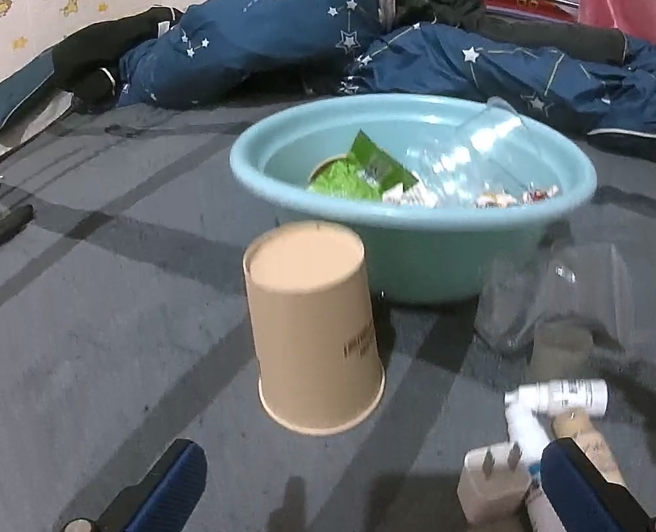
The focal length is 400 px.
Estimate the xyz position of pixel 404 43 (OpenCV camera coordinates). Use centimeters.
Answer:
(12.5, -41.1, 64.4)

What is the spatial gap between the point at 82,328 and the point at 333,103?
307mm

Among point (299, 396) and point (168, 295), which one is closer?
point (299, 396)

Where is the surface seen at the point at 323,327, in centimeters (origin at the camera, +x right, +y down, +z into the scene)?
(-0.2, 2.5, 16.5)

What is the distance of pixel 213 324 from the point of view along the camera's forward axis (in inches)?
10.58

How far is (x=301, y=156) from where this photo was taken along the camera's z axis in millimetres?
364

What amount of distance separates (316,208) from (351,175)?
0.105 meters

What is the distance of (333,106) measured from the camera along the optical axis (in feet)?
1.258

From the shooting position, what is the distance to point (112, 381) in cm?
23.1

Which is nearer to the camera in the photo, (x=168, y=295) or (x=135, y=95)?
(x=168, y=295)

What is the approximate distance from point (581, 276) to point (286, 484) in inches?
7.18

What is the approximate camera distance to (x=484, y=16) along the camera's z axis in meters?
0.672

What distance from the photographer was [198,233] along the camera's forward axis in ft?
1.211

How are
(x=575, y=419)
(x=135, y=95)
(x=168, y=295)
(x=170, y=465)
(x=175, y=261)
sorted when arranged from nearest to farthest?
(x=170, y=465) → (x=575, y=419) → (x=168, y=295) → (x=175, y=261) → (x=135, y=95)

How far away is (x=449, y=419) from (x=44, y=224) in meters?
0.555

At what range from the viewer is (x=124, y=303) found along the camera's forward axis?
0.297 meters

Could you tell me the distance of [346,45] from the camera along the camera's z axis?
66.9 cm

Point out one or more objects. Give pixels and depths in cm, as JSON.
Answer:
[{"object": "teal basin", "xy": [417, 260], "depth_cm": 22.3}, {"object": "blue starred duvet", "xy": [312, 31], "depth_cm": 62.5}, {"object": "upturned brown paper cup", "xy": [312, 332], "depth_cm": 16.5}, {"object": "white charger plug", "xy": [493, 483], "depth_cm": 14.3}]
